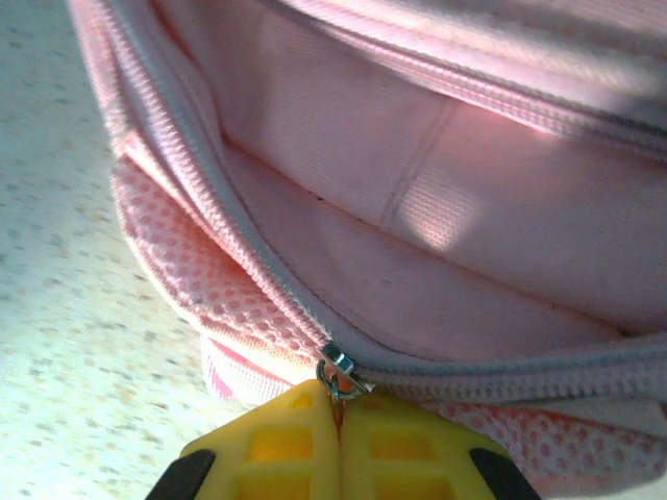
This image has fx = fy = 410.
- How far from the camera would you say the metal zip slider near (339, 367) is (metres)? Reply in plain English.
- The camera is separated from the metal zip slider near (339, 367) by 0.086 metres.
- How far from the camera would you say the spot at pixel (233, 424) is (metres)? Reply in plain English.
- The camera is separated from the spot at pixel (233, 424) by 0.072 metres.
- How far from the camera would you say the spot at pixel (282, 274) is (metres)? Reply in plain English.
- The camera is separated from the spot at pixel (282, 274) by 0.097 metres.
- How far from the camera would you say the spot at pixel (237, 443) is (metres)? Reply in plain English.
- The camera is separated from the spot at pixel (237, 443) by 0.065 metres.
